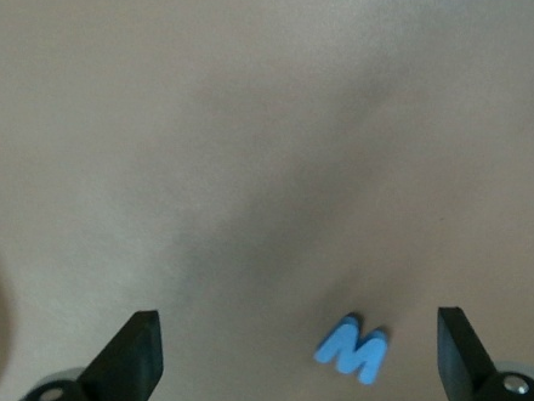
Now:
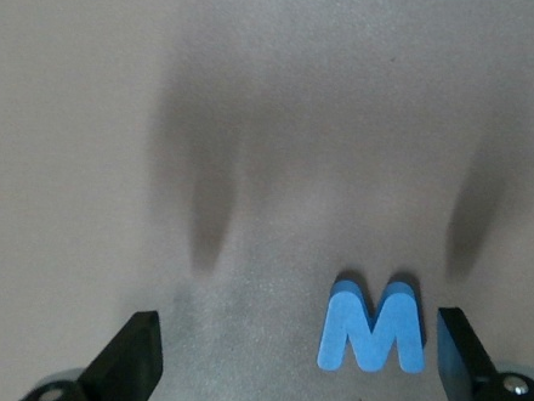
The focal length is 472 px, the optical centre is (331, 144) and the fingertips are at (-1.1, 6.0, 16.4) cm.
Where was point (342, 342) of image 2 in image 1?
[334, 349]
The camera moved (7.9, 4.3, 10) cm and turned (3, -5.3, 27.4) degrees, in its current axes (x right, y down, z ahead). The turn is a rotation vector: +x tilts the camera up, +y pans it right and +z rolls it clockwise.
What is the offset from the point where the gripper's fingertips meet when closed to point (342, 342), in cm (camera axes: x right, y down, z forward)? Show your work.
Same point in image 1: (334, 349)
Lens distortion: small
Without the rotation = (334, 349) rotated by (-3, 5.3, -27.4) degrees = (481, 345)
Disparity in x = 481 - 342 = 139 px
Pixels from centre = 481 - 331 = 150 px
Depth = (focal length × move right - pixels from centre × move ahead) / disparity = (472 × 7.9 - 150 × 10) / 139 = (3728.8 - 1500) / 139 = 2228.8 / 139 = 16.0 cm
Right of the camera = (x - centre x) × depth / focal length = (342 - 331) × 16.0 / 472 = 0.4 cm
Down from the camera = (y - centre y) × depth / focal length = (342 - 144) × 16.0 / 472 = 6.7 cm
From the fingertips = (right, down, depth) - fingertips = (0.4, 6.7, 16.0) - (-1.1, 6.0, 16.4) = (1.5, 0.7, -0.4) cm
If I closed now, would that point be between the fingertips? yes
